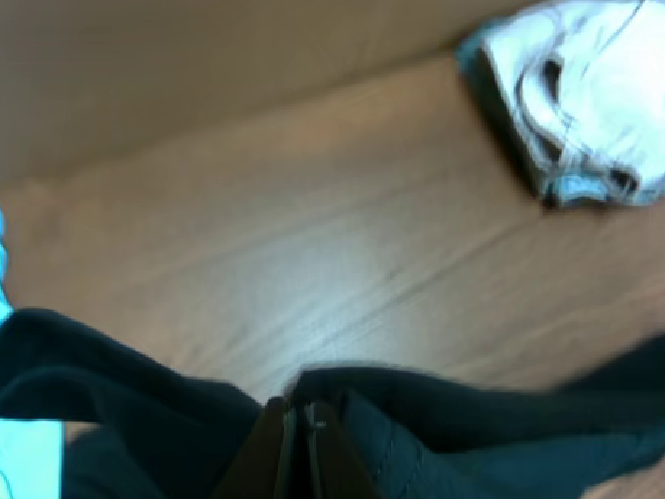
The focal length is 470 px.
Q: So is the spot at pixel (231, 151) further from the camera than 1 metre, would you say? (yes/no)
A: no
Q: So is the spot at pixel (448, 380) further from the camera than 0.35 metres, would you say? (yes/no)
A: yes
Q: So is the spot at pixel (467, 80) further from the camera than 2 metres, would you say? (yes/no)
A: no
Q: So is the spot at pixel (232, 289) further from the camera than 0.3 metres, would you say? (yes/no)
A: yes
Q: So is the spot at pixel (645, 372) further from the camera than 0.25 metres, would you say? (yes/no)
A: yes
